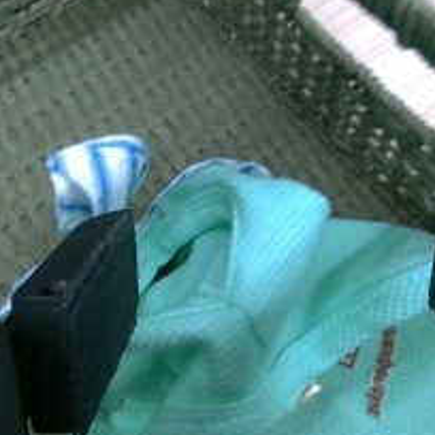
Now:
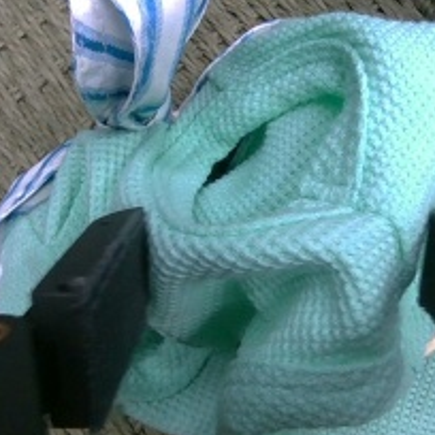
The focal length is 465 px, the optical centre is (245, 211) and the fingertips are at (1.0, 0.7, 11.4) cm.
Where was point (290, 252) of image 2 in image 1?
[178, 333]
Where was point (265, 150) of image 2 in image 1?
[190, 259]
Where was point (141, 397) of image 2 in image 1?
out of view
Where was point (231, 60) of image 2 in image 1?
[170, 195]
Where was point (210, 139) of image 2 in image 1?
[156, 250]
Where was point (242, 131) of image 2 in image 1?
[177, 245]
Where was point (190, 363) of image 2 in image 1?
[144, 417]
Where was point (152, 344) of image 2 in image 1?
[117, 402]
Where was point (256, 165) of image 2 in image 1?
[184, 269]
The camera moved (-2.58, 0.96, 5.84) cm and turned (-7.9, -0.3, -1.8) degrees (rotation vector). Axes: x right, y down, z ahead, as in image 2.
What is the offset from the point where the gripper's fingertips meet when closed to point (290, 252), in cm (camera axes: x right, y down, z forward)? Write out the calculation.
In image 1: (178, 333)
Lens distortion: small
With the camera's turn undone = (178, 333) rotated by (7.9, 0.3, 1.8) degrees = (179, 264)
Shift in x = 179 - 290 = -111 px
Pixels from centre = 179 - 245 = -66 px
Depth = (focal length × move right - pixels from centre × move ahead) / shift = (465 × (-2.58) - (-66) × 5.84) / (-111) = (-1199.7 - (-385.44)) / (-111) = -814.26 / (-111) = 7.3 cm
Right of the camera = (x - centre x) × depth / focal length = (290 - 245) × 7.3 / 465 = 0.7 cm
Down from the camera = (y - centre y) × depth / focal length = (252 - 211) × 7.3 / 465 = 0.6 cm
Offset = (right, down, depth) - fingertips = (0.7, 0.6, 7.3) - (1.0, 0.7, 11.4) = (-0.3, -0.1, -4.1) cm
Between the fingers? maybe
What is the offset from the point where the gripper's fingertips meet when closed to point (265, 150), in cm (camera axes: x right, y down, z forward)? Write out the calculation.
In image 1: (190, 259)
Lens distortion: small
With the camera's turn undone = (190, 259) rotated by (7.9, 0.3, 1.8) degrees = (192, 193)
Shift in x = 192 - 265 = -73 px
Pixels from centre = 192 - 245 = -53 px
Depth = (focal length × move right - pixels from centre × move ahead) / shift = (465 × (-2.58) - (-53) × 5.84) / (-73) = (-1199.7 - (-309.52)) / (-73) = -890.18 / (-73) = 12.2 cm
Right of the camera = (x - centre x) × depth / focal length = (265 - 245) × 12.2 / 465 = 0.5 cm
Down from the camera = (y - centre y) × depth / focal length = (150 - 211) × 12.2 / 465 = -1.6 cm
Offset = (right, down, depth) - fingertips = (0.5, -1.6, 12.2) - (1.0, 0.7, 11.4) = (-0.5, -2.3, 0.8) cm
Between the fingers? no
